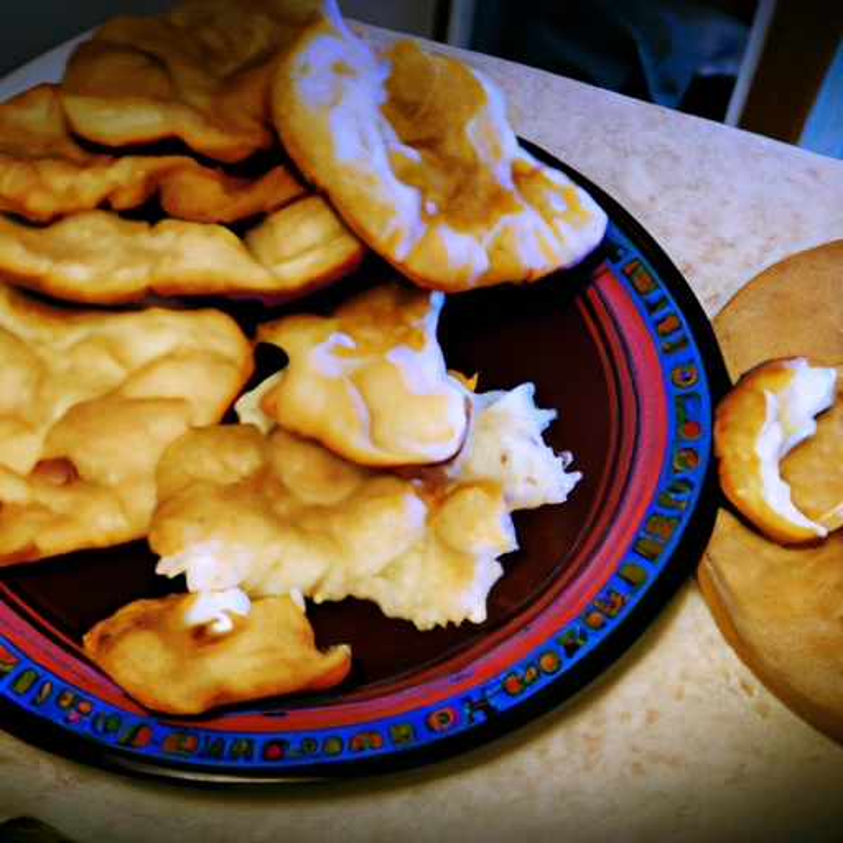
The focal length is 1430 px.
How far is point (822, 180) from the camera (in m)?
0.608
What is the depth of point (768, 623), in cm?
48.1
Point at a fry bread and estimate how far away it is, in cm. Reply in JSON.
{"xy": [351, 517], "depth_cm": 46.7}
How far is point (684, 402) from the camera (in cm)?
50.4
